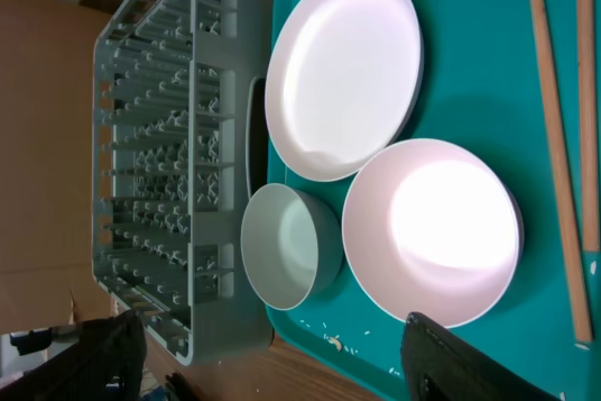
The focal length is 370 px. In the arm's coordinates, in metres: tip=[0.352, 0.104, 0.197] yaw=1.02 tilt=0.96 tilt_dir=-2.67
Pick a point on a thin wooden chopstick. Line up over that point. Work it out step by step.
Thin wooden chopstick: at (545, 56)
Spot straight below the gripper: (526, 258)
Offset right in the image ≈ 0.011 m
Offset up in the image ≈ 0.119 m
Image right, in the arm's axes = (cos(yaw), sin(yaw)) = (cos(1.02), sin(1.02)) = (0.523, 0.852)
Image up, in the arm's axes = (-sin(yaw), cos(yaw)) = (-0.852, 0.523)
Move = offset right · image right + offset up · image up = 0.011 · (0.523, 0.852) + 0.119 · (-0.852, 0.523) = (-0.096, 0.072) m
New position = tip + move = (0.352, 0.104) + (-0.096, 0.072) = (0.256, 0.176) m
Distance to move = √((-0.096)² + 0.072²) = 0.120 m
Lined up before the move (within 0.02 m)? 0.120 ≥ 0.02, so no
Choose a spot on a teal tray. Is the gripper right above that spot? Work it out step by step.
Teal tray: at (478, 110)
Spot straight below the gripper: (526, 258)
Offset right in the image ≈ -0.028 m
Offset up in the image ≈ 0.097 m
Image right, in the arm's axes = (cos(yaw), sin(yaw)) = (cos(1.02), sin(1.02)) = (0.523, 0.852)
Image up, in the arm's axes = (-sin(yaw), cos(yaw)) = (-0.852, 0.523)
Move = offset right · image right + offset up · image up = -0.028 · (0.523, 0.852) + 0.097 · (-0.852, 0.523) = (-0.097, 0.027) m
New position = tip + move = (0.352, 0.104) + (-0.097, 0.027) = (0.255, 0.131) m
Distance to move = √((-0.097)² + 0.027²) = 0.101 m
Lined up (within 0.02 m)? 0.101 ≥ 0.02, so no
